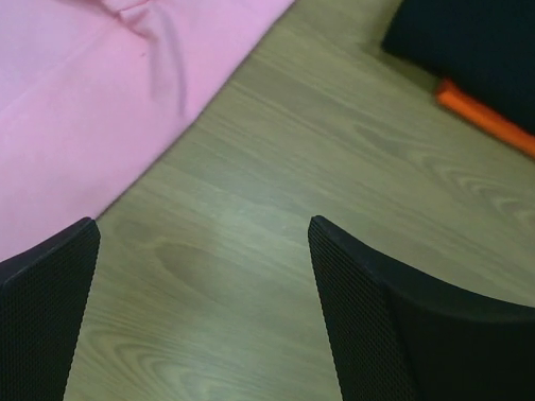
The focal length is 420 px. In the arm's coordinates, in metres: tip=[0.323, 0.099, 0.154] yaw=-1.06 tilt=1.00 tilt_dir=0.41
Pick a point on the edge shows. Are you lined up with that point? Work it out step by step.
Edge shows: pixel (496, 122)
Going straight down, the gripper lands at: (180, 226)
Error right in the image ≈ 0.233 m
Error up in the image ≈ 0.072 m
Image right, in the arm's axes = (cos(yaw), sin(yaw)) = (cos(-1.06), sin(-1.06)) = (0.489, -0.872)
Image up, in the arm's axes = (-sin(yaw), cos(yaw)) = (0.872, 0.489)
Move = error right · image right + error up · image up = 0.233 · (0.489, -0.872) + 0.072 · (0.872, 0.489) = (0.177, -0.168) m
Target = tip + move = (0.323, 0.099) + (0.177, -0.168) = (0.500, -0.069) m
Distance to move = √(0.177² + (-0.168)²) = 0.244 m
Lined up (within 0.02 m)? 0.244 ≥ 0.02, so no
